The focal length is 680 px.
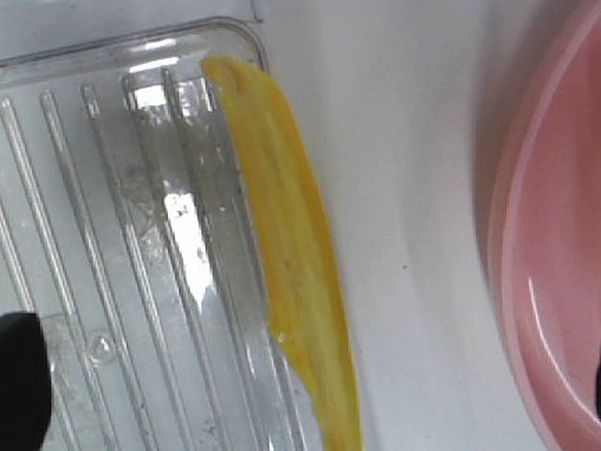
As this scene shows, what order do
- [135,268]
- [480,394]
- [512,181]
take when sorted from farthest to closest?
[480,394] > [135,268] > [512,181]

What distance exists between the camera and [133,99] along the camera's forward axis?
19.1cm

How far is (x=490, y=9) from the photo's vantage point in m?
0.191

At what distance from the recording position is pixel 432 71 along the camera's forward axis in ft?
0.639

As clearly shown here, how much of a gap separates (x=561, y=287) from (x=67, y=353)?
150 mm

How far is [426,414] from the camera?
22.5 cm

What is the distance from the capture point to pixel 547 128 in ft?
0.622

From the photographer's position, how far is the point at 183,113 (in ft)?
0.634

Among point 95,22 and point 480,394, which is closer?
point 95,22

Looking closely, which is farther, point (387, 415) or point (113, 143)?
point (387, 415)

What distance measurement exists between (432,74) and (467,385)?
0.329 ft

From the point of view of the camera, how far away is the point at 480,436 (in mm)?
229

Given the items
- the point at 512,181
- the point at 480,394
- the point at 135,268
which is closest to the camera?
the point at 512,181

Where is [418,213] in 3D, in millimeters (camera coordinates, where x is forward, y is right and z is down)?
(206, 36, -4)

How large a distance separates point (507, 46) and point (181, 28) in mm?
93

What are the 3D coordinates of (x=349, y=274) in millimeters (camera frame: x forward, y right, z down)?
(211, 15, 15)

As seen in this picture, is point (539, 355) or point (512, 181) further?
point (539, 355)

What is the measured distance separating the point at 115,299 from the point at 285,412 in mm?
63

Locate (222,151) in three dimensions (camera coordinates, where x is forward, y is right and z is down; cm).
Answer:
(19.7, -2.2, -2.1)

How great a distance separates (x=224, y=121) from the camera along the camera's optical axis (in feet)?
0.638

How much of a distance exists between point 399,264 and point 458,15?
7.6 cm

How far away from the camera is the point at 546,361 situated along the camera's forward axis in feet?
0.702
